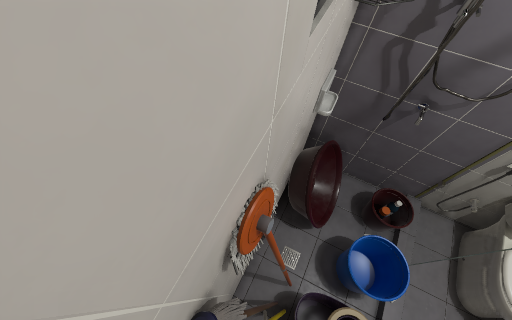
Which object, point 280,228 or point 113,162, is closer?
point 113,162

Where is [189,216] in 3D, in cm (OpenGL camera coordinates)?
(-6.5, -5.5, -23.3)

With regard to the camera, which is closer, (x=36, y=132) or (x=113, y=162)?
(x=36, y=132)

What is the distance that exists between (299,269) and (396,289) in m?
0.577

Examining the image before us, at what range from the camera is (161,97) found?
0.125 m

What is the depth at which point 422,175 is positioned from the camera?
1.618 metres

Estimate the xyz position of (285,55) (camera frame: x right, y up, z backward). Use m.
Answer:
(0.038, 0.135, -0.307)

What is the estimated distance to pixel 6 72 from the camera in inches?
2.52

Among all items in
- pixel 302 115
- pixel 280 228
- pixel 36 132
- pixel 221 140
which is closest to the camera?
pixel 36 132

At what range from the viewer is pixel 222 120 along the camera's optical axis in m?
0.210

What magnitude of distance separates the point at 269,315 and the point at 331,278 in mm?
477

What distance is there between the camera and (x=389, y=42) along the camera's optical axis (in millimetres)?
1060

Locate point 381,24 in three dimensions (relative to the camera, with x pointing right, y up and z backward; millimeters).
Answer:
(538, 581, -1019)

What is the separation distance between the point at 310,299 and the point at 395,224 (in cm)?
81.0

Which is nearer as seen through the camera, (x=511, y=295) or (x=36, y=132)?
(x=36, y=132)

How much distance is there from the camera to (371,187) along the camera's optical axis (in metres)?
1.951

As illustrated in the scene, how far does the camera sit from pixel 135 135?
119mm

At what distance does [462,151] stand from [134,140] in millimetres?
1714

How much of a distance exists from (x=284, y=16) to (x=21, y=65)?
0.234 metres

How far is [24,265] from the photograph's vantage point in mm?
93

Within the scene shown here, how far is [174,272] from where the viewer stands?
26.3cm

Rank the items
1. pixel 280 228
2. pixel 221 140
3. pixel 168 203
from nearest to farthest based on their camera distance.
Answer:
1. pixel 168 203
2. pixel 221 140
3. pixel 280 228

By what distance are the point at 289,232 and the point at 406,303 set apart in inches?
34.08
